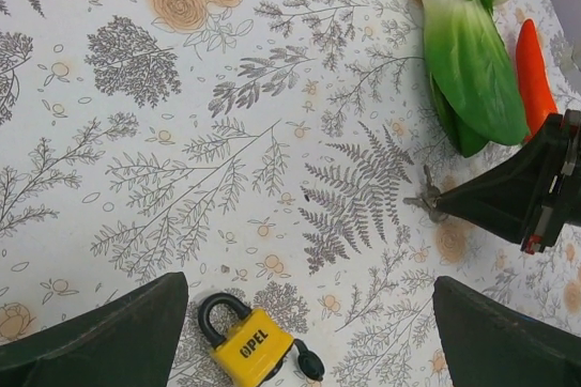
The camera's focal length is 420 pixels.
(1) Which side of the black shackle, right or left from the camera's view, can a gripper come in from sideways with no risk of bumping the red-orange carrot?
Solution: left
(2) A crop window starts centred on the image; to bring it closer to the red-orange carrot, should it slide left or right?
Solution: right
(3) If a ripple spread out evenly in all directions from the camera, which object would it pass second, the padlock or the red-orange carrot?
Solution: the red-orange carrot
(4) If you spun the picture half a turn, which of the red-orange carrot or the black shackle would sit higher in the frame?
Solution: the black shackle
